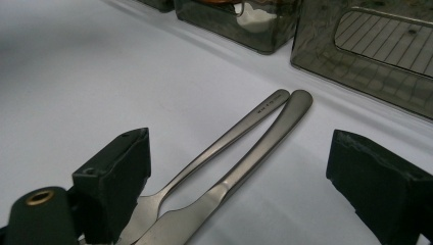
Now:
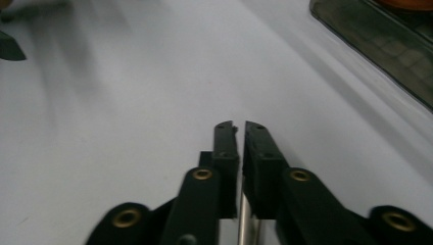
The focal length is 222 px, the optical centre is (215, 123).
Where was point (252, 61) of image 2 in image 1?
[147, 40]
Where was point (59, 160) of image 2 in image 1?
[10, 105]
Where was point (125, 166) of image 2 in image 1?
[64, 96]
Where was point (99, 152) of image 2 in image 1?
[44, 94]
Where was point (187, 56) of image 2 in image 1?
[106, 44]
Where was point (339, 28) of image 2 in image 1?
[191, 19]
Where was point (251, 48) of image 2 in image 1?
[146, 36]
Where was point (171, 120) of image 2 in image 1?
[96, 71]
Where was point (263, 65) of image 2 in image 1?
[153, 41]
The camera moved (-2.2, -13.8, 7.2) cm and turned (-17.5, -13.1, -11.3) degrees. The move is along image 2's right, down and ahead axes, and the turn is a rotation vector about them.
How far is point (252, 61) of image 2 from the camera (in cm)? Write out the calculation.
In image 1: (147, 40)
Lens distortion: small
Without the rotation = (147, 40) rotated by (17.5, 13.1, 11.3) degrees = (219, -54)
Shift in y = -54 - 61 = -115 px
Pixels from centre = -54 - 123 = -177 px
Depth = (focal length × move down - pixels from centre × move ahead) / shift = (222 × (-13.8) - (-177) × 7.2) / (-115) = (-3063.6 - (-1274.4)) / (-115) = -1789.2 / (-115) = 15.6 cm
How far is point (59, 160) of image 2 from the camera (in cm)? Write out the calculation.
In image 1: (10, 105)
Lens distortion: small
Without the rotation = (10, 105) rotated by (17.5, 13.1, 11.3) degrees = (88, 8)
Shift in y = 8 - 160 = -152 px
Pixels from centre = 8 - 123 = -115 px
Depth = (focal length × move down - pixels from centre × move ahead) / shift = (222 × (-13.8) - (-115) × 7.2) / (-152) = (-3063.6 - (-828)) / (-152) = -2235.6 / (-152) = 14.7 cm
